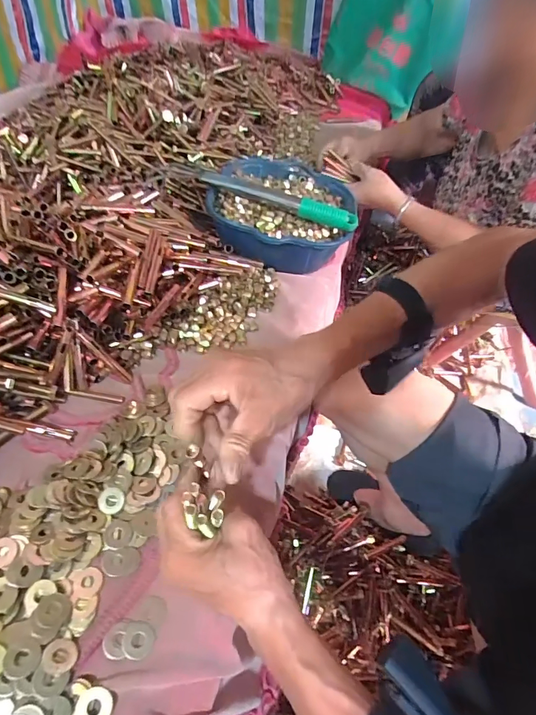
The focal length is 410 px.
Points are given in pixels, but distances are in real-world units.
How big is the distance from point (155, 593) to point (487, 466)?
36.7cm

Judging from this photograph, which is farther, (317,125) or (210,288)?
(317,125)

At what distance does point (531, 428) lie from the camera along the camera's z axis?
107.2 cm

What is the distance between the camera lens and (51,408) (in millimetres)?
457

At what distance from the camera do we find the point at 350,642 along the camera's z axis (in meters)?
0.605

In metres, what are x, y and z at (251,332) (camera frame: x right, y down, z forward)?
(-0.024, -0.033, 0.562)

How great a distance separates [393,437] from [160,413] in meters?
0.273

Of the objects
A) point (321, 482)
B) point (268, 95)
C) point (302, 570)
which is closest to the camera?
point (302, 570)

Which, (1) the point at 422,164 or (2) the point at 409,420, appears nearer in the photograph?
(2) the point at 409,420

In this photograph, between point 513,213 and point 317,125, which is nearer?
point 513,213

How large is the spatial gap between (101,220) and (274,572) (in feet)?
1.544

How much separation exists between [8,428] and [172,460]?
16.6cm

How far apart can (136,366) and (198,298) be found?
5.08 inches

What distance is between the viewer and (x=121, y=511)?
1.263 ft

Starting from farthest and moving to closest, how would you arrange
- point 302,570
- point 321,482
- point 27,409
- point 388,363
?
point 321,482 > point 302,570 > point 27,409 > point 388,363

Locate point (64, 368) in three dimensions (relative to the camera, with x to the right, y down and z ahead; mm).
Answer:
(-237, 14, 472)

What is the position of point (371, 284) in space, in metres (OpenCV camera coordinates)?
(0.281, -0.196, 1.146)

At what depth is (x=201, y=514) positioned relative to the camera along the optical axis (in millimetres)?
302

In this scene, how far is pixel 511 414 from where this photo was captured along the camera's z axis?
1.094 m

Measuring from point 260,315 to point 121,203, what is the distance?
0.800ft

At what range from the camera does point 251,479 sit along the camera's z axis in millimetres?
441

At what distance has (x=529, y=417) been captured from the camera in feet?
3.560

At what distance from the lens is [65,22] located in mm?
1192
